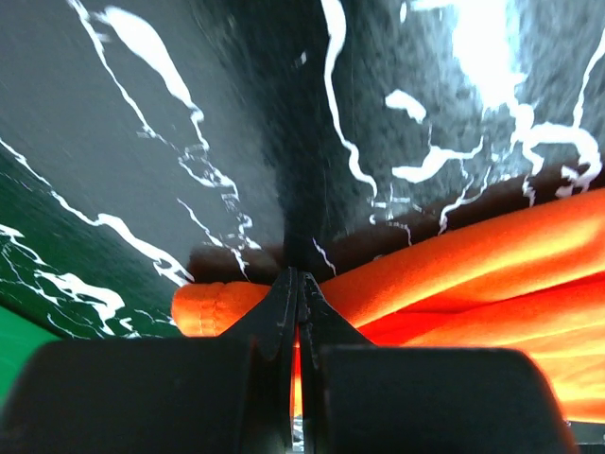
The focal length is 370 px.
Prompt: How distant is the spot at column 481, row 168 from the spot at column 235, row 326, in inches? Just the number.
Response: 3.2

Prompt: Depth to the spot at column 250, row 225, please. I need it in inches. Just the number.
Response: 5.1

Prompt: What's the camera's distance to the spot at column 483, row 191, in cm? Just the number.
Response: 11.1

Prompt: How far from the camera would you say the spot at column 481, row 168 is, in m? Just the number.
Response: 0.105

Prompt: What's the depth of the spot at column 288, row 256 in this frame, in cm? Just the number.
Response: 14.1

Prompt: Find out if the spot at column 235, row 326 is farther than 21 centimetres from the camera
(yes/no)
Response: no

